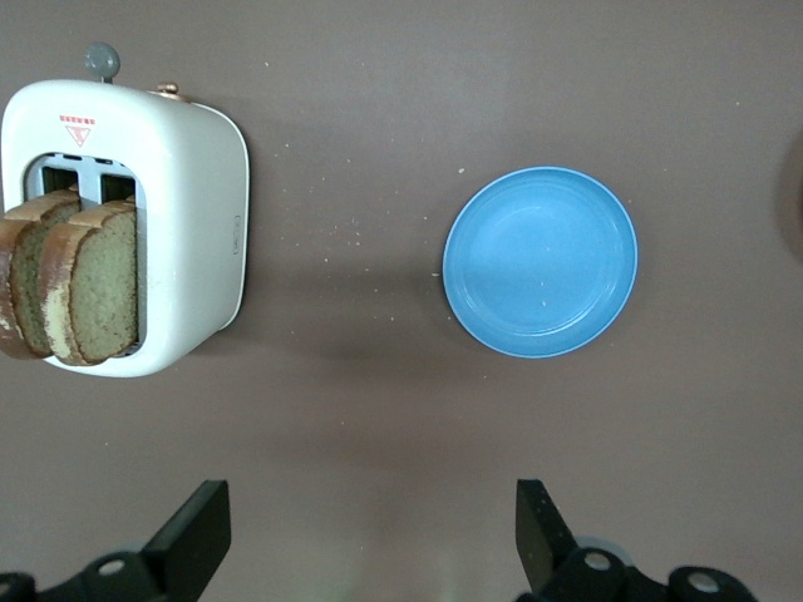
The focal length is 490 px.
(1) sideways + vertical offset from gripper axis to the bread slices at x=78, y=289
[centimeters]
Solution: Left by 19.3 cm; up by 6.1 cm.
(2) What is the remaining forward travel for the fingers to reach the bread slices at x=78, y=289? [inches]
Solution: Around 5.5 in.
